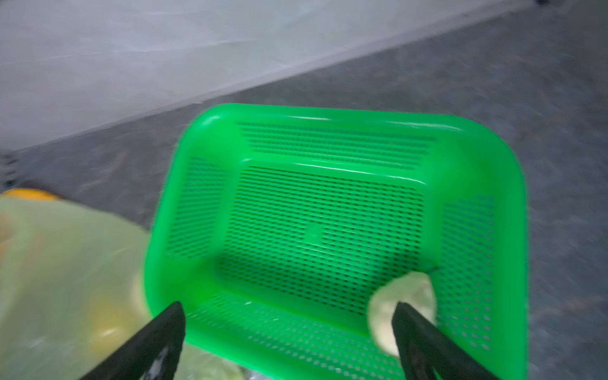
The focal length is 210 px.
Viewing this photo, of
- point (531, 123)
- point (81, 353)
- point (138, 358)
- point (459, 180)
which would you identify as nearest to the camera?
point (138, 358)

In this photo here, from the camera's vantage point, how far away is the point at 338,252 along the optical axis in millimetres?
302

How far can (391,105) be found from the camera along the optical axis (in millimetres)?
336

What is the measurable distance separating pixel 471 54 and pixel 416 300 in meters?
0.351

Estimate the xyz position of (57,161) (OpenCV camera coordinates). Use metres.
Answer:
(-0.532, -0.060, 0.479)

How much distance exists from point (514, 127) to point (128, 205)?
63.8 cm

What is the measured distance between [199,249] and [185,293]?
55mm

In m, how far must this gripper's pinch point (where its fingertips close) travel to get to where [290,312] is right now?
0.222

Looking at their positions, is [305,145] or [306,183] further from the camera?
[306,183]

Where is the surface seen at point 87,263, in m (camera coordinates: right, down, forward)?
(-0.387, 0.128, 0.400)

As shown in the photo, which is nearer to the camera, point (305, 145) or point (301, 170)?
point (305, 145)

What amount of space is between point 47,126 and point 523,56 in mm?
894

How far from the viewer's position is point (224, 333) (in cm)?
23.4

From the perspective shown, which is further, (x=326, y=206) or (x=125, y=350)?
(x=326, y=206)

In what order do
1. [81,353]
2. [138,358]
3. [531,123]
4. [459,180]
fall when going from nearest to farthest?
1. [138,358]
2. [459,180]
3. [531,123]
4. [81,353]

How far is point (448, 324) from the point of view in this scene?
23.6 centimetres

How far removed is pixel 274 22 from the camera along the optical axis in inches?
12.50

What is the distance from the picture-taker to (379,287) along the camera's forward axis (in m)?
0.279

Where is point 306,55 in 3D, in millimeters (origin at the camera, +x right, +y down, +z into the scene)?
(23, -222, 375)

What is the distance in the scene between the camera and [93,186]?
17.23 inches

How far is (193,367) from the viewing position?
310 millimetres

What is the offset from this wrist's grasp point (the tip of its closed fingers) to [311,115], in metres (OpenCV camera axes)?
(0.020, -0.133, 0.154)

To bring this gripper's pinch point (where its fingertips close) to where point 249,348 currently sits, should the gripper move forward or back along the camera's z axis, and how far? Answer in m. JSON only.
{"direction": "forward", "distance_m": 0.124}

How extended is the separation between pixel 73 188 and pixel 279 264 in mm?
476

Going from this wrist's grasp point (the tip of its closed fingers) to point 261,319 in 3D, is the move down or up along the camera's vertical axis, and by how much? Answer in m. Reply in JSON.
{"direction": "down", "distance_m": 0.101}

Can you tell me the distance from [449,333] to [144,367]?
288 millimetres

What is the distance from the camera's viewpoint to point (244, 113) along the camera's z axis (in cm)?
27.4
